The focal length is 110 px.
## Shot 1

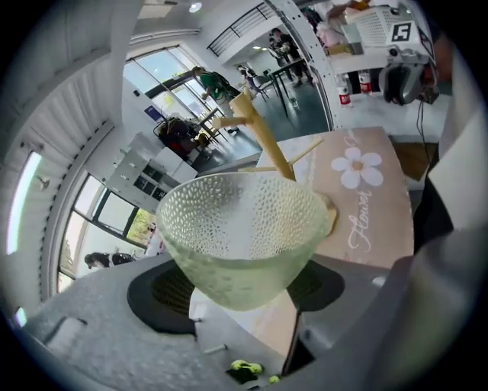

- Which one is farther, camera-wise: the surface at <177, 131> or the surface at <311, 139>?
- I think the surface at <177, 131>.
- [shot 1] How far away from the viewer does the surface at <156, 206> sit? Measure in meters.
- Depth: 2.16 meters.
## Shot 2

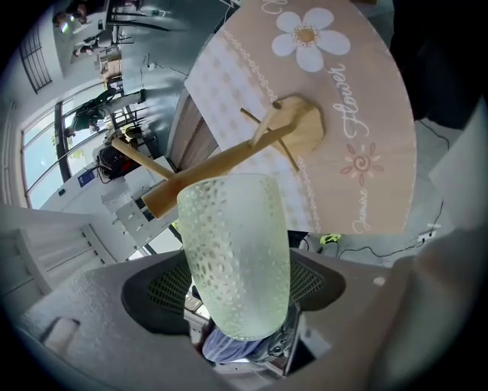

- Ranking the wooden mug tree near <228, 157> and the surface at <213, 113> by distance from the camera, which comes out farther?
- Looks like the surface at <213, 113>.
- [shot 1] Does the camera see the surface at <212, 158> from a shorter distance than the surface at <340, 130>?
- No.
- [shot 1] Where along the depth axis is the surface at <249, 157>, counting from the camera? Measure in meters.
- Its depth is about 1.86 meters.
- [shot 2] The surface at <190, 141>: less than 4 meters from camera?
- Yes.
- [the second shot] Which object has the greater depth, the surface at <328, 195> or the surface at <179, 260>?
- It would be the surface at <328, 195>.
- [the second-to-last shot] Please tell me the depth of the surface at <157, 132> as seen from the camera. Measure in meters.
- About 2.37 meters from the camera.
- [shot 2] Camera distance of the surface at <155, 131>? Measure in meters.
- The surface at <155, 131> sits about 2.04 meters away.
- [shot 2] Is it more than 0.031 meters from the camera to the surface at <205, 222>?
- Yes.
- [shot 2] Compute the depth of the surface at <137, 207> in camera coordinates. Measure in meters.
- Close to 1.92 meters.
